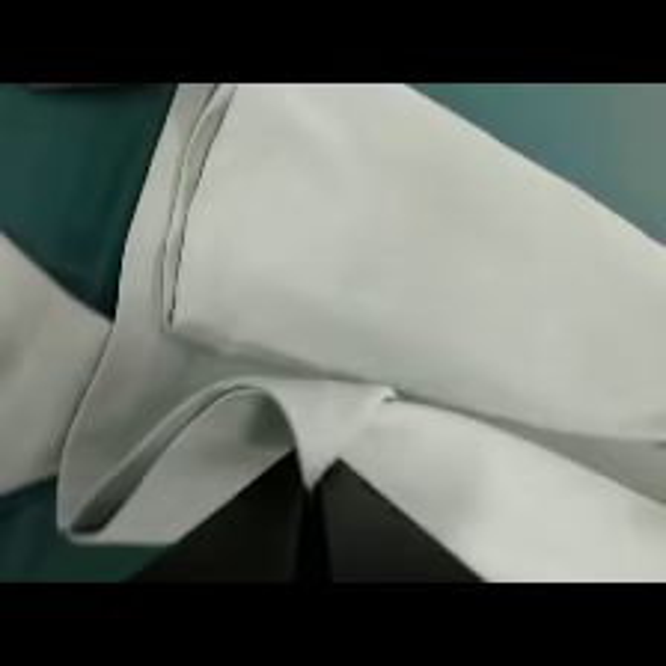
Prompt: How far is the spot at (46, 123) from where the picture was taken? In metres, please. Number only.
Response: 0.243

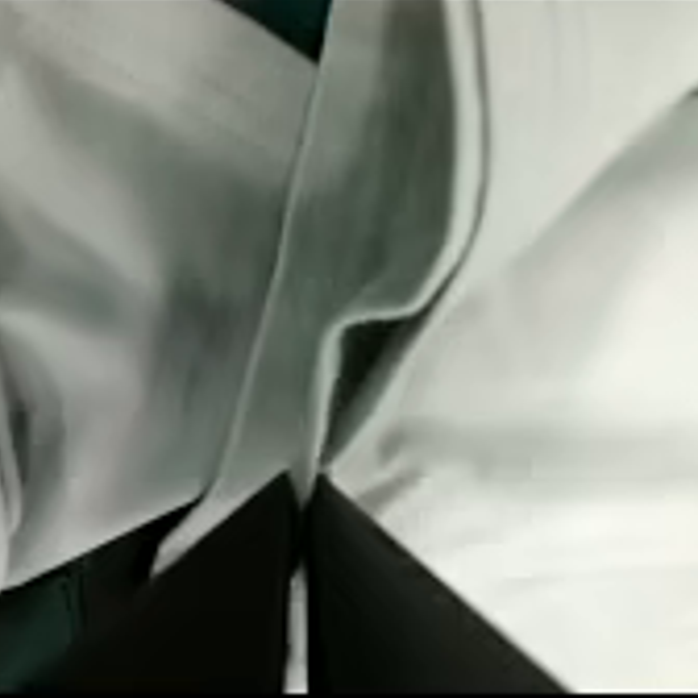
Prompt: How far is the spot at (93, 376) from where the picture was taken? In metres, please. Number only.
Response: 0.191

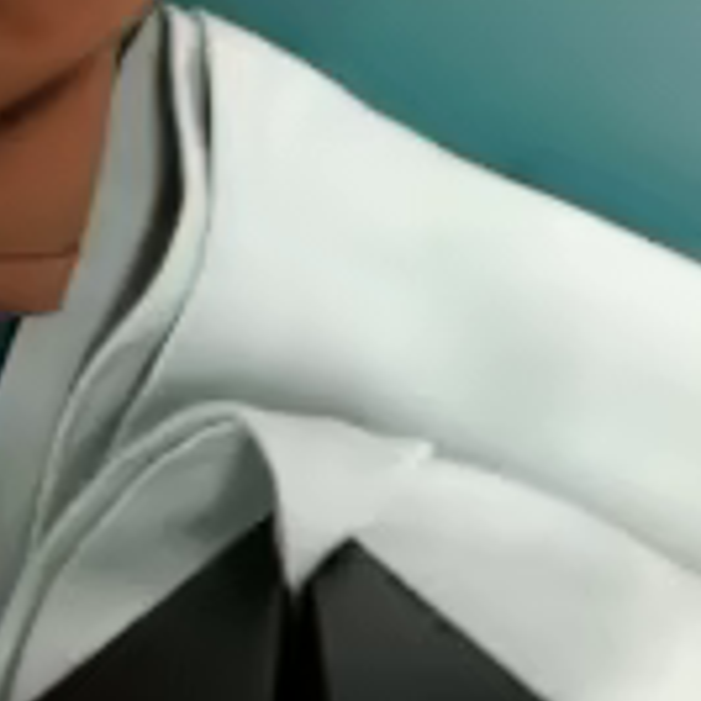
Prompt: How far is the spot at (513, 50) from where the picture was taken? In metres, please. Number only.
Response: 0.227

